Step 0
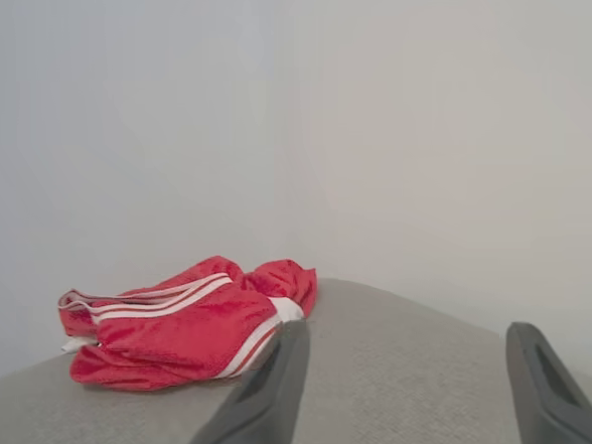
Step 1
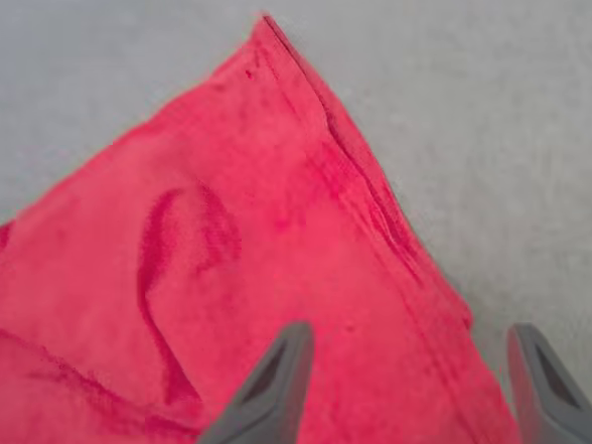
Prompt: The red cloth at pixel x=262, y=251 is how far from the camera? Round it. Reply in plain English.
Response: It's roughly 29 cm from the lens.

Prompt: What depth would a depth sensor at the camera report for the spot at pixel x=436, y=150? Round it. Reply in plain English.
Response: Close to 27 cm.

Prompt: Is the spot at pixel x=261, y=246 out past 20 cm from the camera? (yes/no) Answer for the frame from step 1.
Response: yes

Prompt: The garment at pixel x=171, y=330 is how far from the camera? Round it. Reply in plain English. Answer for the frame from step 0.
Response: The camera is 43 cm from the garment at pixel x=171, y=330.

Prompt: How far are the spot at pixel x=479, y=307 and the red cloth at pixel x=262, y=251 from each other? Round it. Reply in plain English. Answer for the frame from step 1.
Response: About 12 cm apart.

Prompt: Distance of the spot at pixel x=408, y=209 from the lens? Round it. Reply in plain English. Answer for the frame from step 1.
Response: About 26 cm from the camera.

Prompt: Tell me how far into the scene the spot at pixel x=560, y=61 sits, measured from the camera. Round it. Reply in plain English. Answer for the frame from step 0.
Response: That's 50 cm.

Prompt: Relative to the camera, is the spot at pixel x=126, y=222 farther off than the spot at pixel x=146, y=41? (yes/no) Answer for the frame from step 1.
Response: no

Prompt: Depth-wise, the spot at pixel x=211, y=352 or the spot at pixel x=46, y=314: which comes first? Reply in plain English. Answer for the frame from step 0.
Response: The spot at pixel x=211, y=352, it seems.

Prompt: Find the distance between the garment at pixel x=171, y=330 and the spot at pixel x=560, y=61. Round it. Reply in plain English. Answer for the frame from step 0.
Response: I get 47 cm.

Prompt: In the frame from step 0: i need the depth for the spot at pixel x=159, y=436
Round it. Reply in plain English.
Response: Looks like 37 cm.

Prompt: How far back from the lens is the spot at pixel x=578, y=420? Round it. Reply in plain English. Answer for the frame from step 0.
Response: Its depth is about 7 cm.

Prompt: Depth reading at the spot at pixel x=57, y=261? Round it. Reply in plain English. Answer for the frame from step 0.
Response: Its depth is about 89 cm.

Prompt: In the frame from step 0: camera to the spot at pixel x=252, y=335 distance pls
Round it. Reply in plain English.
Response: About 43 cm.

